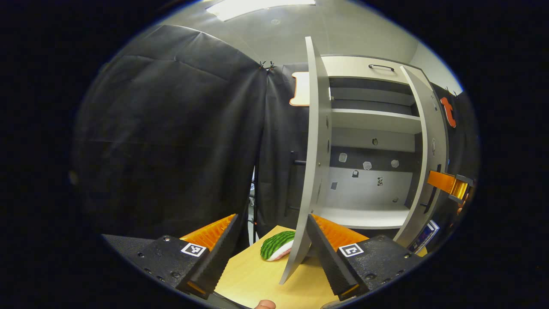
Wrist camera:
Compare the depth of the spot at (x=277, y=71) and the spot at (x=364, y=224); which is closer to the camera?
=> The spot at (x=364, y=224).
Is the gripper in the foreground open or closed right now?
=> It is open.
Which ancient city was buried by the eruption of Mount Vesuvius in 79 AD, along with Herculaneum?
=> Pompeii was buried along with Herculaneum by that eruption.
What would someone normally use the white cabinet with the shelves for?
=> It is normally used for storing things on its shelves behind a door.
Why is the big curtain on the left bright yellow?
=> The big curtain on the left is actually black, not yellow.
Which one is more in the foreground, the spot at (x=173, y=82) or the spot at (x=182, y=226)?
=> The spot at (x=173, y=82).
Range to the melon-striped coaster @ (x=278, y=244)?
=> 536 mm.
